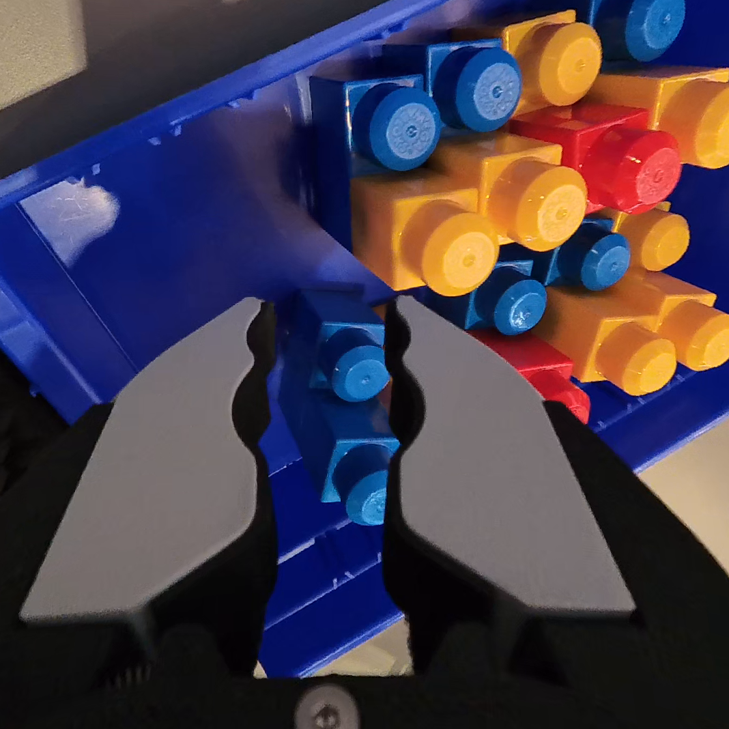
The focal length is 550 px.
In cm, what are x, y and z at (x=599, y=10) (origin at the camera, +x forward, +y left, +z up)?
(20.7, -8.9, 13.5)

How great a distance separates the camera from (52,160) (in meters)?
0.111

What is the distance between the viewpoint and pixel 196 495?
77 millimetres

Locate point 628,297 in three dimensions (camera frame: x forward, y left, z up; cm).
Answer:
(25.9, -12.1, 3.2)

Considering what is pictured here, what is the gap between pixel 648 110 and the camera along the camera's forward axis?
7.61 inches

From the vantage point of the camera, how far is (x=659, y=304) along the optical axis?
0.246m

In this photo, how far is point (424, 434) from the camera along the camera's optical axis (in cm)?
9.0

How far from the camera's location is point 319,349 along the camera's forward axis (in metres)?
0.235

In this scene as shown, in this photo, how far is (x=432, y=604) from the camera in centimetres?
7.4

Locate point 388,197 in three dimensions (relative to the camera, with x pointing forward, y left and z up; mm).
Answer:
(175, -7, 55)

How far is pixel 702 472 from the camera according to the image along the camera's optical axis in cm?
55.6

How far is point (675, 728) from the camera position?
57 millimetres
